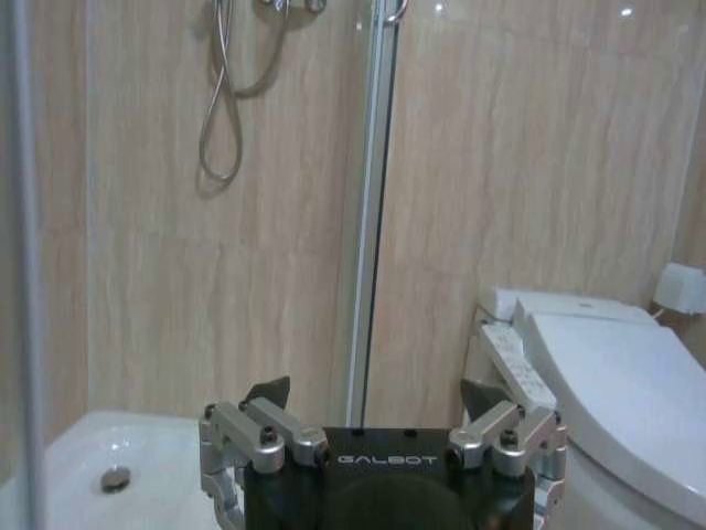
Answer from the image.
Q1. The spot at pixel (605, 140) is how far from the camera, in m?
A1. 1.214m.

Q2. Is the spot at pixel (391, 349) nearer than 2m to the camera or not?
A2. Yes.

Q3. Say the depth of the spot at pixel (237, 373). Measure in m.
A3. 1.161m.

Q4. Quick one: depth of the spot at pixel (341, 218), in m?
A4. 1.137m.

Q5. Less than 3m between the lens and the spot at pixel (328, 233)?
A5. Yes.

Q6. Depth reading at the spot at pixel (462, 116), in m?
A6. 1.162m.

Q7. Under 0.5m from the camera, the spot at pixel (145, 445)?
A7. No.

